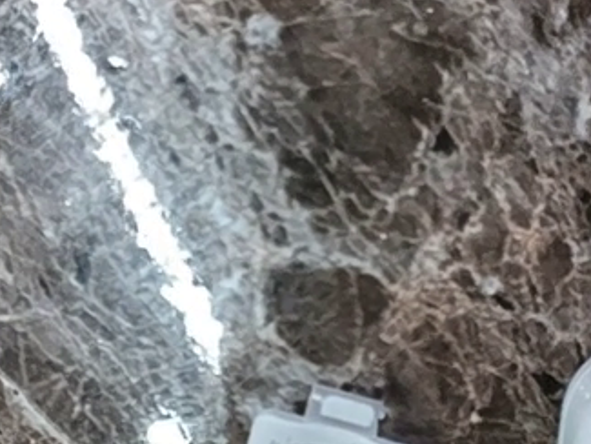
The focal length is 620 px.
> I need to know: is pixel (322, 168) over 4.8 cm from the camera?
Yes.
> depth of pixel (519, 211)
I need it in cm. Digits only.
8.3
> Tell me the distance from the camera to pixel (128, 406). I need it in cm. Digits only.
9.5
> what is distance of pixel (477, 288) to the camera
I need it in cm. Digits only.
8.5
> camera to pixel (239, 253) distance pls
I need it in cm. Digits only.
8.9
> Kindly provide the distance between pixel (477, 288) and pixel (519, 211). I need it in cm. Digits only.
1.2
